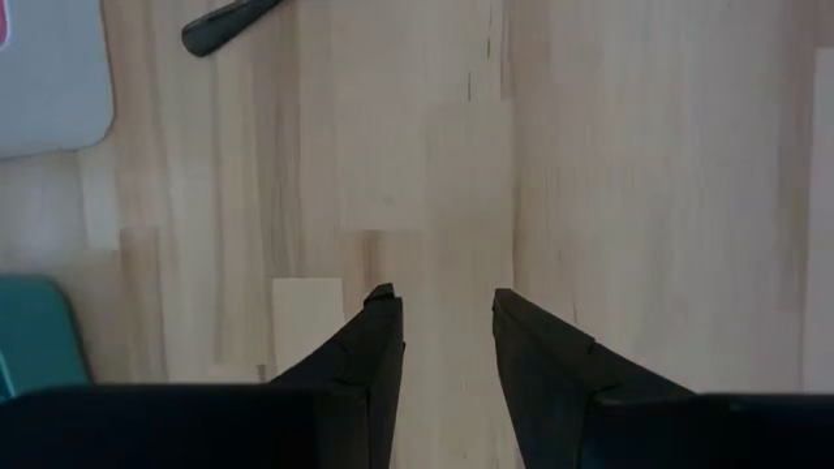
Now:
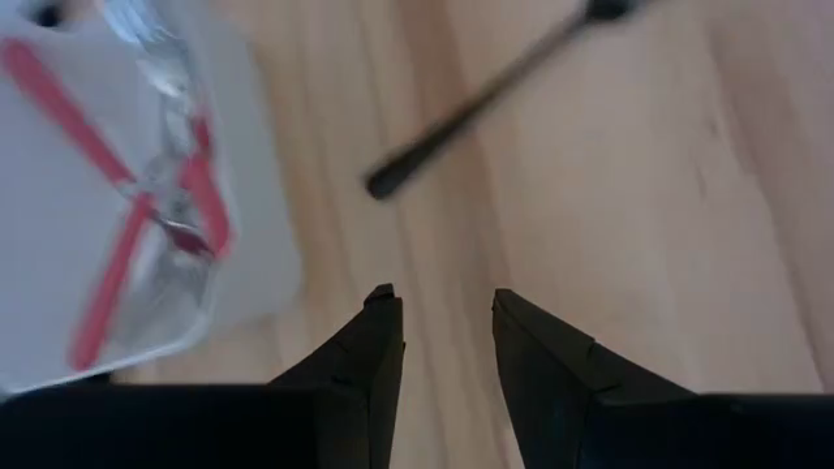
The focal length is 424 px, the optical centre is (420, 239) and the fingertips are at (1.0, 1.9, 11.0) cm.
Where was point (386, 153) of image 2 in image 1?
[209, 12]
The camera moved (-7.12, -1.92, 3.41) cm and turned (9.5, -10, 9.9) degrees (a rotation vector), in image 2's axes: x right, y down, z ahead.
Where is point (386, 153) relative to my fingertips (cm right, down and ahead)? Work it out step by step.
Same point in image 1: (209, 12)
Lens distortion: small
With the camera's turn undone = (209, 12) rotated by (-9.5, 10, -9.9) degrees = (279, 135)
Shift in x = 279 - 386 = -107 px
Pixels from centre = 279 - 420 = -141 px
Depth = (focal length * move right - pixels from centre * move ahead) / shift = (424 * (-7.12) - (-141) * 3.41) / (-107) = (-3018.88 - (-480.81)) / (-107) = -2538.07 / (-107) = 23.7 cm
Right of the camera = (x - centre x) * depth / focal length = (386 - 420) * 23.7 / 424 = -1.9 cm
Down from the camera = (y - centre y) * depth / focal length = (153 - 239) * 23.7 / 424 = -4.8 cm
From the fingertips = (right, down, depth) - fingertips = (-1.9, -4.8, 23.7) - (1.0, 1.9, 11.0) = (-2.9, -6.7, 12.7) cm
Between the fingers? no
